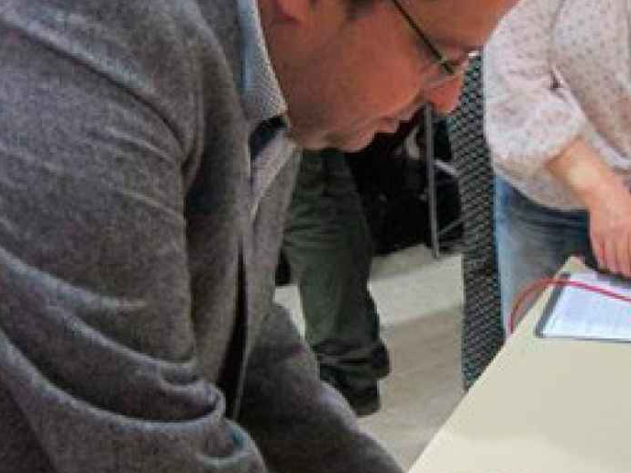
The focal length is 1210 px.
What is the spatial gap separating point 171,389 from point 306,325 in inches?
84.8

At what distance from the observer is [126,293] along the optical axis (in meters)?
0.67

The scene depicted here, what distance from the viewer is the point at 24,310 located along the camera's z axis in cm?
66

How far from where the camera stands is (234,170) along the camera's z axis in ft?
2.53

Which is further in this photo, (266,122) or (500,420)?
(500,420)

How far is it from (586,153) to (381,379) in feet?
4.48

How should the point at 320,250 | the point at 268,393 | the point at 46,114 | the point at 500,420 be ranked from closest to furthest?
1. the point at 46,114
2. the point at 268,393
3. the point at 500,420
4. the point at 320,250

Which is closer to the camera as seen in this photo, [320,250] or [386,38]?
[386,38]

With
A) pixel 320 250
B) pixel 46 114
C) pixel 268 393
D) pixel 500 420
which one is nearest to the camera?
pixel 46 114

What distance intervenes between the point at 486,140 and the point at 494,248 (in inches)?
13.0

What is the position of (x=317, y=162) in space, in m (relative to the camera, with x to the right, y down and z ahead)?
(0.01, -0.16, 2.63)

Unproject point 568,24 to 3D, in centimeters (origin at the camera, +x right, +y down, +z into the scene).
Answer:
(35, -30, 166)

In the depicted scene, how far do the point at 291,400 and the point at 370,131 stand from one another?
0.30m

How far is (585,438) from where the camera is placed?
1.25m

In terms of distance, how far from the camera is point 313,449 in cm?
110

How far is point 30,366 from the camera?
669mm

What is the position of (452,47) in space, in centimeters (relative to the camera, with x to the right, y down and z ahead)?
(9, -13, 83)

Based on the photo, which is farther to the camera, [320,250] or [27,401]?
[320,250]

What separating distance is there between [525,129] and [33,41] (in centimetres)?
108

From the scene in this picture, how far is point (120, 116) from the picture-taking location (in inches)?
26.0

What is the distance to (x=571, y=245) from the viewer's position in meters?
1.78

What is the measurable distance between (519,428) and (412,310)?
6.48 feet

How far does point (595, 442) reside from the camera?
124cm
